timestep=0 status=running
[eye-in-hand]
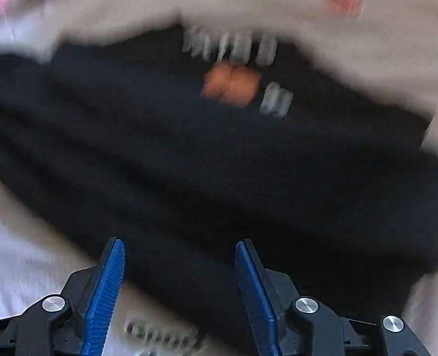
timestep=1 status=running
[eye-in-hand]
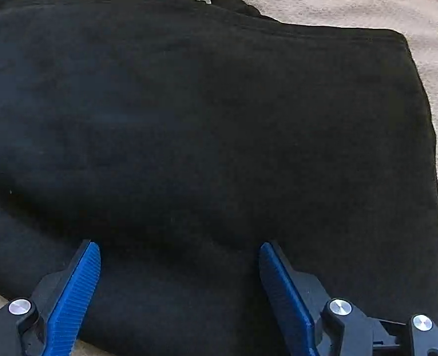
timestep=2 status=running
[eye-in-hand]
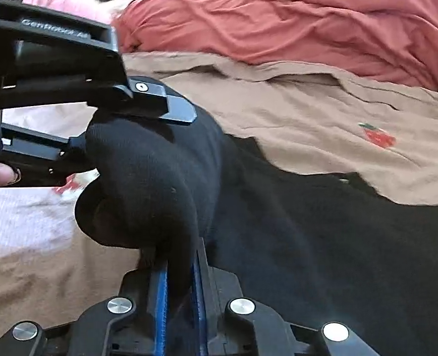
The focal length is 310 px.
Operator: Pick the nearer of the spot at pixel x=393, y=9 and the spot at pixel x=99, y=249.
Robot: The spot at pixel x=99, y=249.
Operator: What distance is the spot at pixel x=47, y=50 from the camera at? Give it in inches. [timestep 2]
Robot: 3.7 inches.
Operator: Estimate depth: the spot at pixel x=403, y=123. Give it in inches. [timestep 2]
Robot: 16.7 inches.
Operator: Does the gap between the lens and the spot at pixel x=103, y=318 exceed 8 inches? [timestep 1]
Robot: No.
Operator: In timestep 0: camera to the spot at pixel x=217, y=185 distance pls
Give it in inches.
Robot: 6.7 inches.
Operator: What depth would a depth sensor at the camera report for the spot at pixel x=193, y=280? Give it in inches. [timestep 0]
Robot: 6.1 inches.
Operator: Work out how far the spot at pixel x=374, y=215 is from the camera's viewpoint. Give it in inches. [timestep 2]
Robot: 10.4 inches.
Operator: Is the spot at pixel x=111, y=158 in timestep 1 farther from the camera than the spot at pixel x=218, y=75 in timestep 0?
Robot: No.
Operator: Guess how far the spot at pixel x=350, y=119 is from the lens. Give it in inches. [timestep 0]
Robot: 7.8 inches.
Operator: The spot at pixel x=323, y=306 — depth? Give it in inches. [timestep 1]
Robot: 3.1 inches.
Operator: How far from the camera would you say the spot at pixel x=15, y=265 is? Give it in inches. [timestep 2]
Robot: 8.6 inches.
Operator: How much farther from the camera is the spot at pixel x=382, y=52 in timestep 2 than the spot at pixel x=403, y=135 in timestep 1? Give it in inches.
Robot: 14.9 inches.
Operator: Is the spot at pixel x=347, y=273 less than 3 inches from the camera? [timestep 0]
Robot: No.
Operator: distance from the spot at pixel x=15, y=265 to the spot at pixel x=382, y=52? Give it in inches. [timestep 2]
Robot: 26.7 inches.
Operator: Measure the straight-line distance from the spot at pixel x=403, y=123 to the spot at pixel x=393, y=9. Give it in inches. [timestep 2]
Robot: 9.9 inches.
